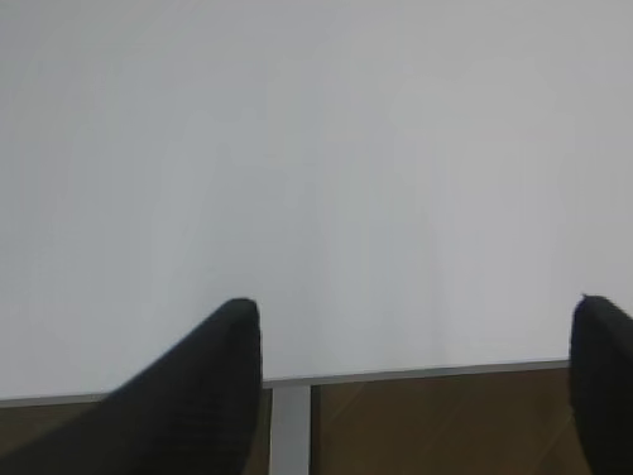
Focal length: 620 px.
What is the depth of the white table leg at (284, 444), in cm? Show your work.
Actual size ~ 6.6 cm
Endpoints: (270, 444), (310, 445)
Size in pixels = sqrt((310 - 270)**2 + (445 - 444)**2) = 40 px
Depth = focal length * actual size / size in pixels = 620 * 6.6 / 40 = 102.3 cm
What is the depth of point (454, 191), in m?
0.400
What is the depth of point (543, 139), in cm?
41.8
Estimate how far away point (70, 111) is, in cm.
44.0
